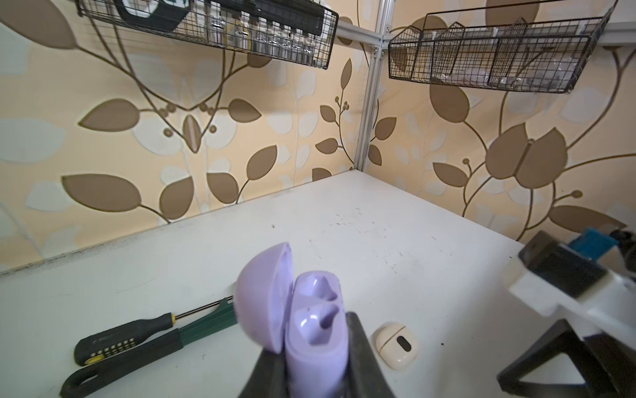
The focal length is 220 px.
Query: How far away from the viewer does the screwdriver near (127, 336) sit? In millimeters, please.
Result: 261 mm.
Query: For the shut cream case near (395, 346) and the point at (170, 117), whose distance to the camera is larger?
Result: The point at (170, 117).
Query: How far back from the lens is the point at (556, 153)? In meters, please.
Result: 0.500 m.
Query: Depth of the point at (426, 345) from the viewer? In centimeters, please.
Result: 30.3 cm.
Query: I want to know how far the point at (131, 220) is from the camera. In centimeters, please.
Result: 46.1 cm.
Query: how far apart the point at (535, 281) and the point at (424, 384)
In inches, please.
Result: 7.4 in.
